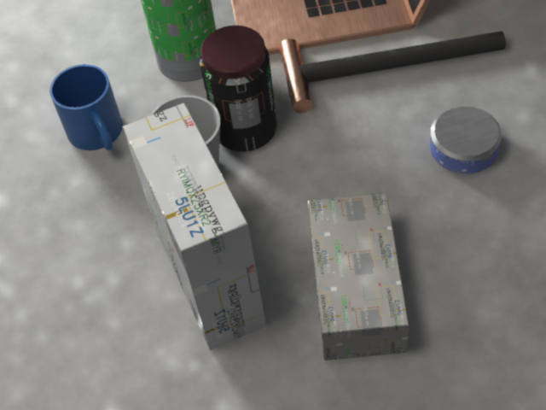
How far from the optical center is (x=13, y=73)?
1.310m

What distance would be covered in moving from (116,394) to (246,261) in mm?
224

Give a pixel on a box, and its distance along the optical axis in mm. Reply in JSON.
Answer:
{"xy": [357, 278], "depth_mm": 1006}

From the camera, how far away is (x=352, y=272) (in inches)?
39.78

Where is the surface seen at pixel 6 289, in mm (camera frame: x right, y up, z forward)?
(-314, -99, 1110)

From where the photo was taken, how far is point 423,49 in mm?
1242

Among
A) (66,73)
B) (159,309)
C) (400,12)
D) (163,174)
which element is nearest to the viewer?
(163,174)

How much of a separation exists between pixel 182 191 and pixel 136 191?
0.911 feet

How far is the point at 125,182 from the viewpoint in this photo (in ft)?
3.893

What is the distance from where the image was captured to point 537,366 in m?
1.004

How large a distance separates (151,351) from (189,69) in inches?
15.80

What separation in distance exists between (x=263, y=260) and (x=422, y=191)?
0.697ft

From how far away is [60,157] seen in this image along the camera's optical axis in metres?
1.218

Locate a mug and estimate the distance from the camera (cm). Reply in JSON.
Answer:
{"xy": [90, 119], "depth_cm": 117.2}

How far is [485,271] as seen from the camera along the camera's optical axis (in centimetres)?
107.4

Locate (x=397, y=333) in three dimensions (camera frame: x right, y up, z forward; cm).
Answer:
(13.0, -13.4, 98.5)

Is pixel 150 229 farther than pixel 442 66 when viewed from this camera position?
No

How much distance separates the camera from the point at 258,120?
1.151 metres

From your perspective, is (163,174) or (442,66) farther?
(442,66)
